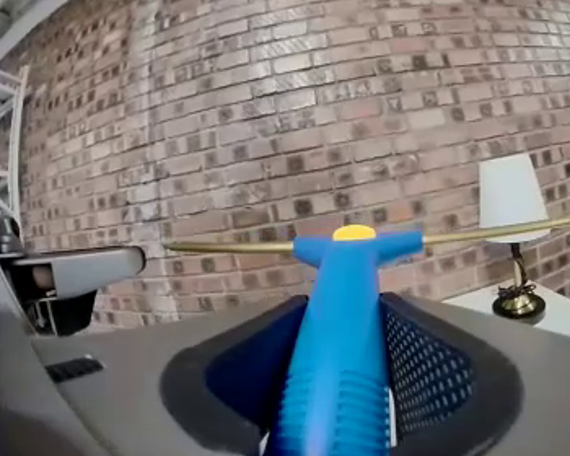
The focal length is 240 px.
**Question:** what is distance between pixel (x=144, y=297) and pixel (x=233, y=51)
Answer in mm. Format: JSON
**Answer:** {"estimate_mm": 857}

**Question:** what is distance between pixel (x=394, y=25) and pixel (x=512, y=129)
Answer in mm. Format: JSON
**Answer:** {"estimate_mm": 501}

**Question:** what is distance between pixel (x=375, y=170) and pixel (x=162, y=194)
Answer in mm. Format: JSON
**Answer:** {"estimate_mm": 649}

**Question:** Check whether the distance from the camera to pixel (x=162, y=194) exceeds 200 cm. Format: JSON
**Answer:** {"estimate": false}

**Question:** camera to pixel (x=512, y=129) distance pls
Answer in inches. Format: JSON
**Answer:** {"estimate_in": 19.5}

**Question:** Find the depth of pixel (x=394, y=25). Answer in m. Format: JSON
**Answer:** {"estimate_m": 0.524}

